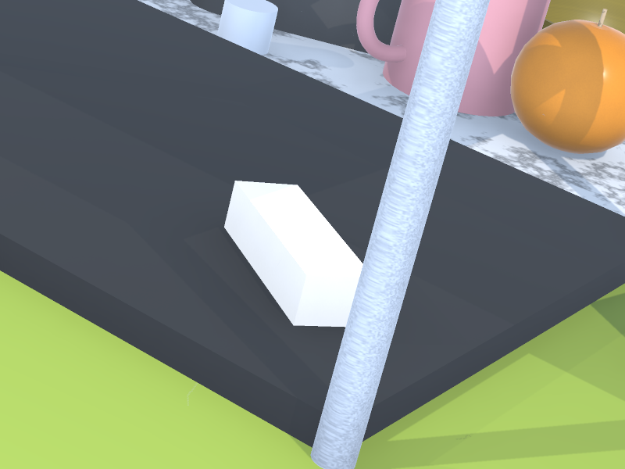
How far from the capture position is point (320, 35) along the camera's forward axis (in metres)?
1.017

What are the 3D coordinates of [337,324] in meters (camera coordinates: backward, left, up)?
(-0.629, -0.010, -0.035)

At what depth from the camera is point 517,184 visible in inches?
32.55

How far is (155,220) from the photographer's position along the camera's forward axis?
2.231 ft

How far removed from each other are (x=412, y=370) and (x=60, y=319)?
13.4cm

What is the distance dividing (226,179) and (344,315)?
13.5cm

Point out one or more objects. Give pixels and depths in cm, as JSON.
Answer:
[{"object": "cap", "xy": [248, 23], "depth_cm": 94.9}]

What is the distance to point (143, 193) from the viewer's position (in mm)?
703

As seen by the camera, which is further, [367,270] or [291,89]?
[291,89]

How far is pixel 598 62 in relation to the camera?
890 mm

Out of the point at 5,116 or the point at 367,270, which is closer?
the point at 367,270

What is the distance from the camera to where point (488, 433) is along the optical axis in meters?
0.611

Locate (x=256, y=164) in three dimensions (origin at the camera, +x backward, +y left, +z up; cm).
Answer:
(-76.5, 2.6, 3.3)

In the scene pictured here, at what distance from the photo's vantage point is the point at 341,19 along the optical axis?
3.320ft

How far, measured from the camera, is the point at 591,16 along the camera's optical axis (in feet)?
3.613

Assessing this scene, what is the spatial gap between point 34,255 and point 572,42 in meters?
0.386

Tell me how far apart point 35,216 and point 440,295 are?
0.557 feet

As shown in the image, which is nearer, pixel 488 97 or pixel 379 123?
pixel 379 123
